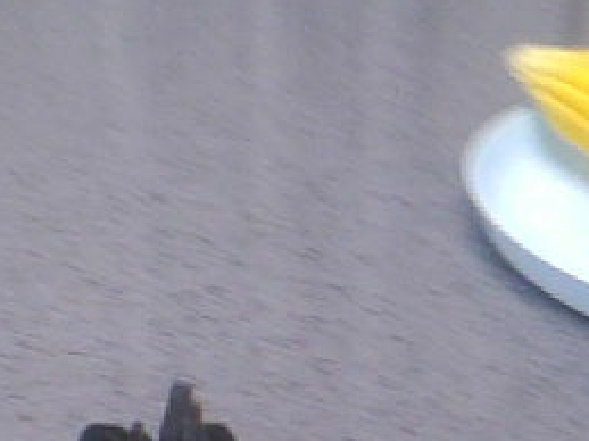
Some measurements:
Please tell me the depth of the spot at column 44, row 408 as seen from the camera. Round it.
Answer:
0.34 m
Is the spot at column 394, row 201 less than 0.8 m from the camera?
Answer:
yes
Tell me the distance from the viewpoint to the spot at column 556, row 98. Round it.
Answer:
0.46 m
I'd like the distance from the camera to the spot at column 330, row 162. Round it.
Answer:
0.49 m
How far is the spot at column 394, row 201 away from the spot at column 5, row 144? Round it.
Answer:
0.18 m
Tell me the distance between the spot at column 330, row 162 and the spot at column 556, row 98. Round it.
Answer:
0.09 m
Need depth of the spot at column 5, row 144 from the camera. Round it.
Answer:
0.50 m
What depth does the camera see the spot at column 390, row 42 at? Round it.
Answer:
0.62 m
